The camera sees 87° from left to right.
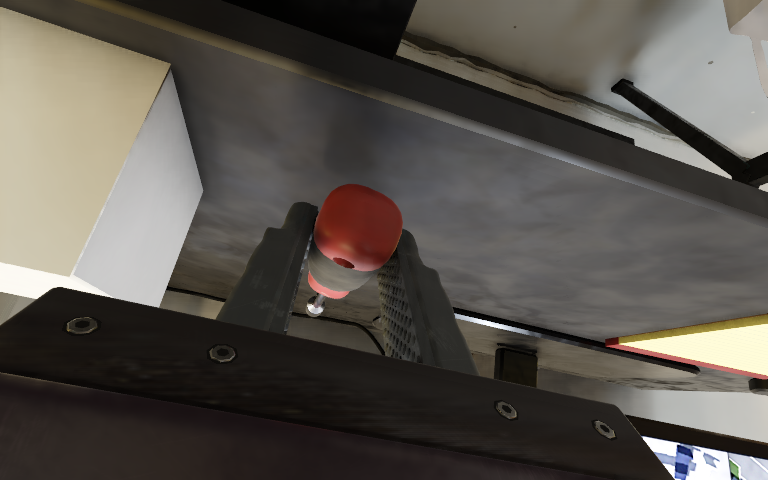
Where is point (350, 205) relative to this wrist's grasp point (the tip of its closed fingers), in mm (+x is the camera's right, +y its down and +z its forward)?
(4, -12, -41)

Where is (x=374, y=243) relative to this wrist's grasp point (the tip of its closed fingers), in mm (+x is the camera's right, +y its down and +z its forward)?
(13, 1, -42)

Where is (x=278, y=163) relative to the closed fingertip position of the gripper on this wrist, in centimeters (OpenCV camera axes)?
(-4.1, -4.2, 3.6)

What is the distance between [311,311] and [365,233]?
0.679 feet

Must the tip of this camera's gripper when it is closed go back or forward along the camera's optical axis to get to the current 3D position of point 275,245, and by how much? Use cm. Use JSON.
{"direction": "back", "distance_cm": 5.6}

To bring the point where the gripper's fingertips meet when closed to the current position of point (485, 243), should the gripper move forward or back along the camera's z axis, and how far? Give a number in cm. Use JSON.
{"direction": "forward", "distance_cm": 8.8}

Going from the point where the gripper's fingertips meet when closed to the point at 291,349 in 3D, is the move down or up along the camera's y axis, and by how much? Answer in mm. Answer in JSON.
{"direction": "down", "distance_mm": 19}

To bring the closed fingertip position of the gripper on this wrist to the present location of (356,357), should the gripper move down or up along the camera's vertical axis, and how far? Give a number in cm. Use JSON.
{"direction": "down", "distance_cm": 2.2}

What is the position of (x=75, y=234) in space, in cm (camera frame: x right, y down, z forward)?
(-10.2, -0.2, 13.3)

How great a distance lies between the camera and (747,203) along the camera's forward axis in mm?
195

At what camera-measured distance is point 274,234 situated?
0.14 m

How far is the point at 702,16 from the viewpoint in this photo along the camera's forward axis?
83.9cm

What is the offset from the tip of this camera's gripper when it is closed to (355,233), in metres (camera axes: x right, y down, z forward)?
(0.006, -0.002, -0.044)

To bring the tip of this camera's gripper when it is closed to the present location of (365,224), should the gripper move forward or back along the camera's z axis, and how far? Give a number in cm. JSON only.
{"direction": "back", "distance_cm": 4.2}

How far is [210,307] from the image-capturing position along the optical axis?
2.247 feet

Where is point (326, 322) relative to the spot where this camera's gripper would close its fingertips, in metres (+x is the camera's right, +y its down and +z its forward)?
(-0.088, 0.149, 0.543)

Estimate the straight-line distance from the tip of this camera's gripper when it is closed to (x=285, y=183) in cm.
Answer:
7.8

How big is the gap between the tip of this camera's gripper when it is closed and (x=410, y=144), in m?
0.05
